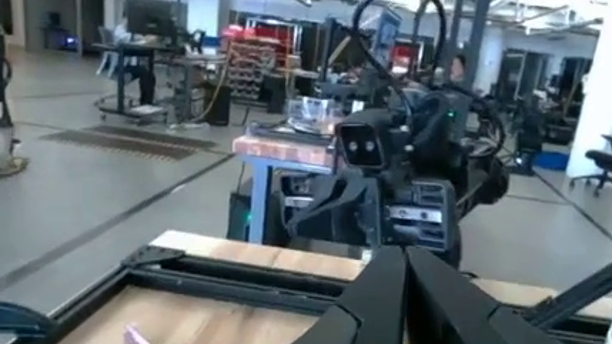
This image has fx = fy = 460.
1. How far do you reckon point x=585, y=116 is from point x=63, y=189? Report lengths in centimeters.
Around 452.5 centimeters
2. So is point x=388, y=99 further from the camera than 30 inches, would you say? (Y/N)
N
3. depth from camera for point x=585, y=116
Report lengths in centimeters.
Around 424.6 centimeters
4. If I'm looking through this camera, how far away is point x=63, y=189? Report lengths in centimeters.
Around 337.8 centimeters
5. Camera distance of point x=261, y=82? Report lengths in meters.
Around 4.712 meters
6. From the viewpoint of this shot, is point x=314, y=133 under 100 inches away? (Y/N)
Y
